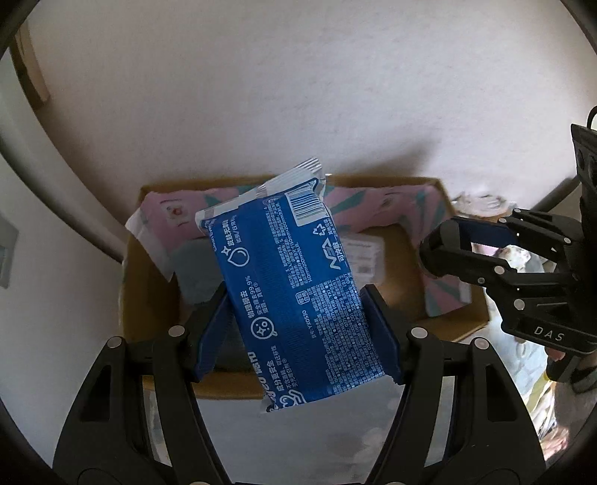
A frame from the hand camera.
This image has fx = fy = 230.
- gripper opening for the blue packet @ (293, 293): 5.7 cm
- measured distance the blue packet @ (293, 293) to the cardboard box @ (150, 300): 16.4 cm
